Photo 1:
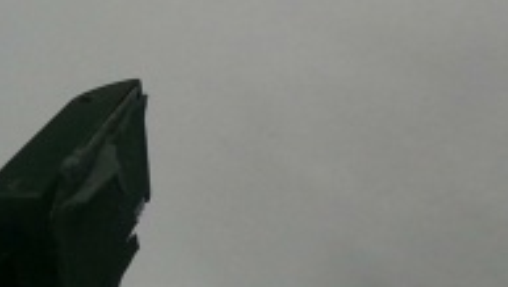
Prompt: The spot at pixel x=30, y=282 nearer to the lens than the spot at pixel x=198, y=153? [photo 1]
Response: yes

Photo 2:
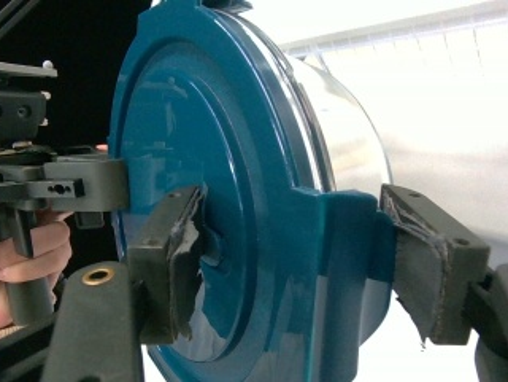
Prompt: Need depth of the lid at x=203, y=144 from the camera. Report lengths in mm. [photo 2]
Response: 101 millimetres

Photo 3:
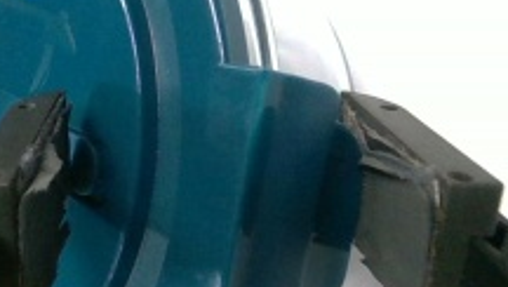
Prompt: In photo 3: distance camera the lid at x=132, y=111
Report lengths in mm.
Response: 83 millimetres

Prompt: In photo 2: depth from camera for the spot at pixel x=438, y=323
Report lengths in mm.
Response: 67 millimetres

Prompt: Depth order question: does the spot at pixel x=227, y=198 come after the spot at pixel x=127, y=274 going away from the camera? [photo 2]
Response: yes

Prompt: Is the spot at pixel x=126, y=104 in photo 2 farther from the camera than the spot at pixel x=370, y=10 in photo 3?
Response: yes

